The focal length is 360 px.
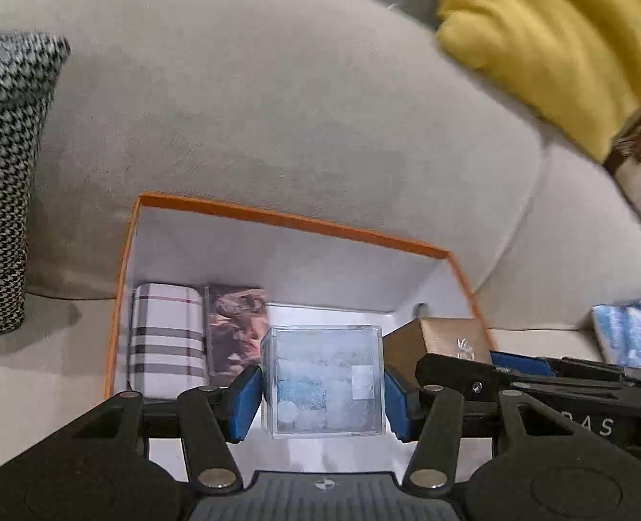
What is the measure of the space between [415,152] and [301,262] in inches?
5.32

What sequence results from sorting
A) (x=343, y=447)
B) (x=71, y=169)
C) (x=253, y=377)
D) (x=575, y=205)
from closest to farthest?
(x=253, y=377), (x=71, y=169), (x=343, y=447), (x=575, y=205)

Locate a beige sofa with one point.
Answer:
[273,110]

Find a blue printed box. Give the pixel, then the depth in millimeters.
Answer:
(633,339), 531 millimeters

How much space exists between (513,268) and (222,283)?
364mm

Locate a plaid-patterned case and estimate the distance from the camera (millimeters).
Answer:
(168, 337), 251 millimeters

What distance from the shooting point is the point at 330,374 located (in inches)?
5.00

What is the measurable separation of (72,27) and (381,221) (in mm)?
294

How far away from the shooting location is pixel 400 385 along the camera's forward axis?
0.373ft

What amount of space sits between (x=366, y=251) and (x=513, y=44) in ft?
0.848

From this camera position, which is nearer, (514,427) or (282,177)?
(514,427)

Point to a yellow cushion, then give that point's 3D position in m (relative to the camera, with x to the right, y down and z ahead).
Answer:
[563,38], at (0.259, -0.246, 0.271)

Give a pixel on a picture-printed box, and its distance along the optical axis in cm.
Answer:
(236, 327), 28.4 cm

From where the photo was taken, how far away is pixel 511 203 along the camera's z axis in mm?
369

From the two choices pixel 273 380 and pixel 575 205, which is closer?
pixel 273 380

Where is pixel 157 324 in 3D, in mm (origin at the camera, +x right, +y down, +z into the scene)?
(-123, 47, 253)

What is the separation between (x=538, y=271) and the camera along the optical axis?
458 millimetres

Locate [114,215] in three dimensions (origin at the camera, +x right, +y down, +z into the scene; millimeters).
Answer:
(-150, -35, 235)

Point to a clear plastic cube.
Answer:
[322, 380]

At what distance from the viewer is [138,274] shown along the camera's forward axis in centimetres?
26.8

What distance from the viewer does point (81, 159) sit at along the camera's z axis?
0.204 m

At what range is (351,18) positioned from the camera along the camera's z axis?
231 millimetres

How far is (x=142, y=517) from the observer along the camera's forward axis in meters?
0.043
